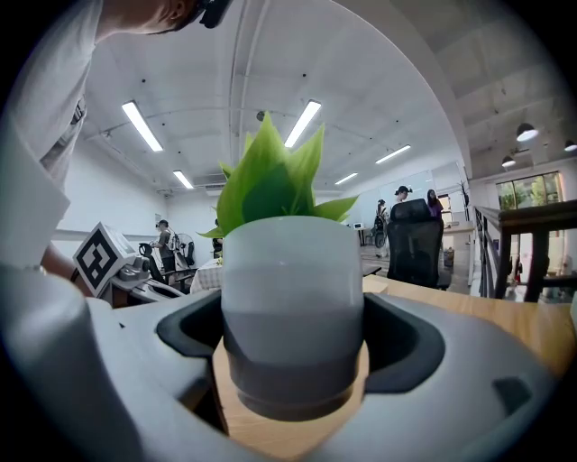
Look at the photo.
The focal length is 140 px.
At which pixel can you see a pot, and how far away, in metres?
(289, 298), 0.05 m

